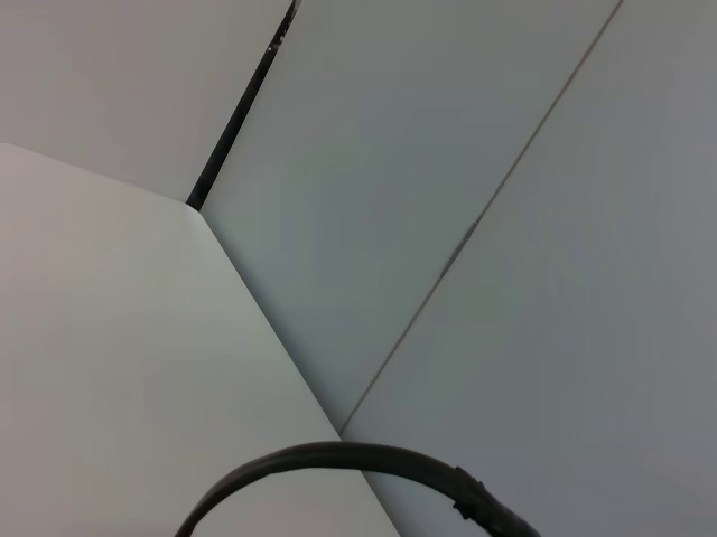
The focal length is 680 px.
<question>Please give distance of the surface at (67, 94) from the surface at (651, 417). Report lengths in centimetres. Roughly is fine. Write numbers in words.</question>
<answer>sixty-two centimetres</answer>
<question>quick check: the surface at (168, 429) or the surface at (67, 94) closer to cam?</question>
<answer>the surface at (168, 429)</answer>
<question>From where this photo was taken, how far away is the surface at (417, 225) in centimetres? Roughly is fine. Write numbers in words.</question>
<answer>fifty-five centimetres</answer>
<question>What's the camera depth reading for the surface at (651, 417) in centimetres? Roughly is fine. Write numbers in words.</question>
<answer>thirty-eight centimetres</answer>
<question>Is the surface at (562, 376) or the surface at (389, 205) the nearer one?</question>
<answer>the surface at (562, 376)</answer>
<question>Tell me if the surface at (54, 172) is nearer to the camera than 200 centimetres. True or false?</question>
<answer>true</answer>
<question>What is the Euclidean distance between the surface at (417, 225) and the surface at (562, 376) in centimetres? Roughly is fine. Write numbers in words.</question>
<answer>eighteen centimetres</answer>
